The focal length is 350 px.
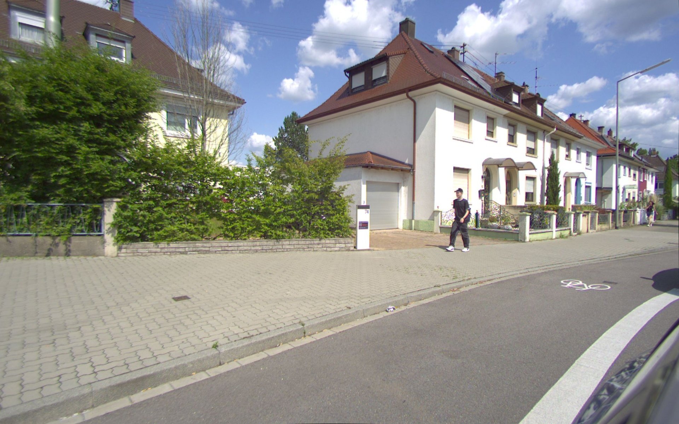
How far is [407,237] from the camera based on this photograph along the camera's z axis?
12722 millimetres

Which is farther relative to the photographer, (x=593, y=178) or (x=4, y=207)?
(x=593, y=178)

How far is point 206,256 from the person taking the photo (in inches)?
307

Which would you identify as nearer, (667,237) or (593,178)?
(667,237)

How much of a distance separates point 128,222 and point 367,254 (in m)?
5.56

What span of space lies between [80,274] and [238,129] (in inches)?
338

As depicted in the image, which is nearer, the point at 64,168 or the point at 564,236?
the point at 64,168

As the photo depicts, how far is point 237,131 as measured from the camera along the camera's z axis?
13080 millimetres

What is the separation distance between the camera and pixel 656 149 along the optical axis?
69240mm

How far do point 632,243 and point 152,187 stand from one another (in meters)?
15.5

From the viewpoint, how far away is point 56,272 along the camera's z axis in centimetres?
617

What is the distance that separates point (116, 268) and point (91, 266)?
521mm

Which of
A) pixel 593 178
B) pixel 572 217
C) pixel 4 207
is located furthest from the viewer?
pixel 593 178

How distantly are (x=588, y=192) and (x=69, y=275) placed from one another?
118ft

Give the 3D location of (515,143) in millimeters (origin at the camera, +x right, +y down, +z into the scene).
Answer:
(10407, -3562, 20288)

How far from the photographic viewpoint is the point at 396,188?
16.7 meters

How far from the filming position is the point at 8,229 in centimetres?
763

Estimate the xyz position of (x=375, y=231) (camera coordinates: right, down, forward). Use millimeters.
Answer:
(1684, 948, 14435)

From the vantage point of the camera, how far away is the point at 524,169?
21.2 m

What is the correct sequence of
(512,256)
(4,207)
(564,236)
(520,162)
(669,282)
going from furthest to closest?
(520,162) → (564,236) → (512,256) → (4,207) → (669,282)

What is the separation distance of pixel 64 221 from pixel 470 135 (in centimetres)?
1631

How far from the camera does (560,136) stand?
25019mm

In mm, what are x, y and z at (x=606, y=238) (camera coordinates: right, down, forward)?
(10748, 1160, 13881)
